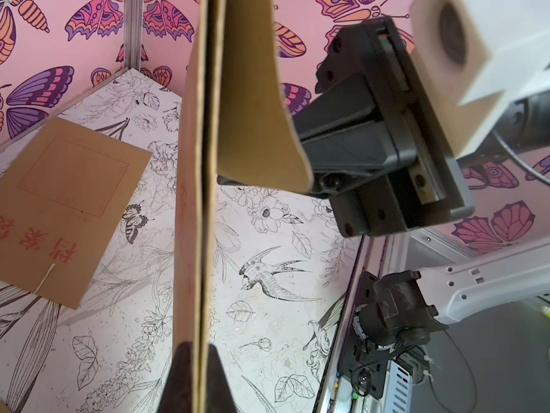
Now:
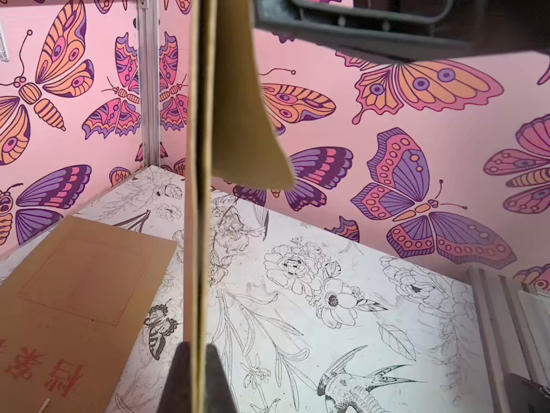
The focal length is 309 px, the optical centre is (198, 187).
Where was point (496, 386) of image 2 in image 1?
[354, 277]
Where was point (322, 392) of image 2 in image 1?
[242, 272]
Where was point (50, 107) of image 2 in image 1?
[33, 8]
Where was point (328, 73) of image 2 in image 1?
[306, 18]
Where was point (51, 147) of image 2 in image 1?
[36, 48]
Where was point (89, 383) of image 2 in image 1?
[82, 255]
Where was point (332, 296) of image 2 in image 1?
[266, 209]
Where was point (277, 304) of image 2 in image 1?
[224, 212]
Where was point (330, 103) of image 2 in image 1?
[302, 46]
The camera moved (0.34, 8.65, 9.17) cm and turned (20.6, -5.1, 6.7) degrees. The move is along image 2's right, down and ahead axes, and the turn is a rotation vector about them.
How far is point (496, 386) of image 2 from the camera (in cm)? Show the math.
In image 1: (354, 277)
Lens distortion: small, but non-square pixels can throw off triangulation
Depth ≈ 39.3 cm
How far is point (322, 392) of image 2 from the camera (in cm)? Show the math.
In image 1: (242, 272)
Lens distortion: small, but non-square pixels can throw off triangulation
Depth ≈ 38.4 cm
